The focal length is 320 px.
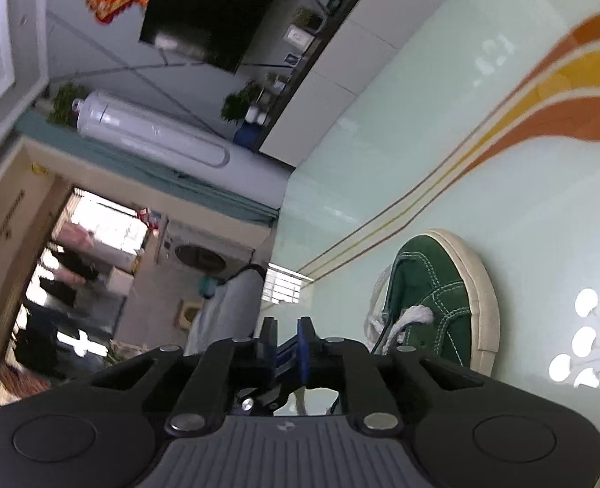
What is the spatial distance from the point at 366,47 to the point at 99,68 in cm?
218.2

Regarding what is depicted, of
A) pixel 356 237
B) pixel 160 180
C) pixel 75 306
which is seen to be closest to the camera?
pixel 356 237

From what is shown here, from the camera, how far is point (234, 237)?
301.5 centimetres

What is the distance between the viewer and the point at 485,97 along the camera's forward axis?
0.295 metres

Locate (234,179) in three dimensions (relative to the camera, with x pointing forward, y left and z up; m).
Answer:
(2.549, 0.515, 0.512)

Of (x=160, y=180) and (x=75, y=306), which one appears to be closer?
(x=160, y=180)

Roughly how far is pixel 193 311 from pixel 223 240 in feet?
3.586

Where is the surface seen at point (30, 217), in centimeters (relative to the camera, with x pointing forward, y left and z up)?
(288.4, 315.8, 32.4)

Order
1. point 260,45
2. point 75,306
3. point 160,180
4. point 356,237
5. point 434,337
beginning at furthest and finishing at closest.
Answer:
point 75,306
point 160,180
point 260,45
point 356,237
point 434,337

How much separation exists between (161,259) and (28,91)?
2.401m

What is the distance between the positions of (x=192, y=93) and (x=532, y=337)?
2.736 m

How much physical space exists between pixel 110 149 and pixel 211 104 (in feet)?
3.120

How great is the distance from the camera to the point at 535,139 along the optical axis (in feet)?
0.731

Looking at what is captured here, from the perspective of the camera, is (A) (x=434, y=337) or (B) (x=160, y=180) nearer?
(A) (x=434, y=337)

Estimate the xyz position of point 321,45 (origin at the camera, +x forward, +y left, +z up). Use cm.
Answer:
(164.3, -13.6, 114.4)

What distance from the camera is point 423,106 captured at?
40.8 cm

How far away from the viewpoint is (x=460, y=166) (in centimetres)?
30.9

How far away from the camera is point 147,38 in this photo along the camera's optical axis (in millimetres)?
1809

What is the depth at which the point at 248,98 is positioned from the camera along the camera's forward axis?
7.607 feet

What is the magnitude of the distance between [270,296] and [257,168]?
1.990 meters

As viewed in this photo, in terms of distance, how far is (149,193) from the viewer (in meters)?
2.595

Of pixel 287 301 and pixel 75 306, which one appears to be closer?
pixel 287 301

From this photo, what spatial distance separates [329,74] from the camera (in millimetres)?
1780
